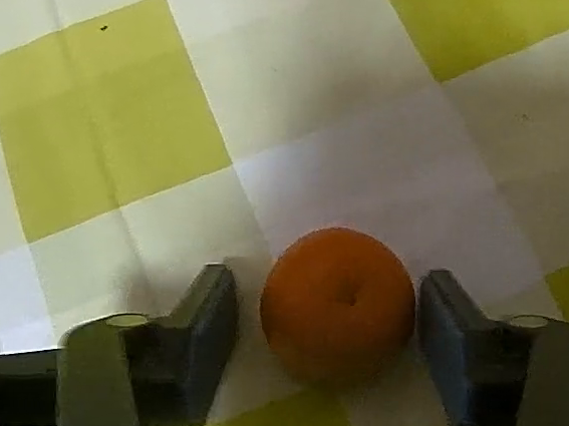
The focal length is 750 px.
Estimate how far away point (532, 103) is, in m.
0.19
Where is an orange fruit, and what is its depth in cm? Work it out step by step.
Position in the image: (336, 296)
Edge pixels: (281, 362), (392, 252)
Span in pixels = sqrt((392 - 281)^2 + (362 - 252)^2) = 156 px
Physical span: about 3.1 cm
Depth = focal length * physical span / span in pixels = 750 * 3.1 / 156 = 14.9 cm
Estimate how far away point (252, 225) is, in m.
0.17
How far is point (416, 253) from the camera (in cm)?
17.2
